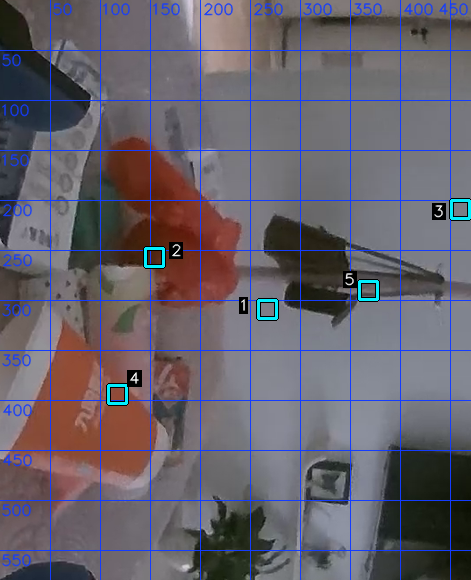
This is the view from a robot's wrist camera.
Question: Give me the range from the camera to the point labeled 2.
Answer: 0.39 metres

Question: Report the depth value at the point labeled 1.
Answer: 2.02 metres

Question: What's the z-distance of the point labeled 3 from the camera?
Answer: 1.71 metres

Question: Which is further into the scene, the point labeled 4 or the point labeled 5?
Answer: the point labeled 5

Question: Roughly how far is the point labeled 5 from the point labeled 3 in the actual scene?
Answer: 0.45 metres

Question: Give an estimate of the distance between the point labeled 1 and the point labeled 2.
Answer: 1.64 metres

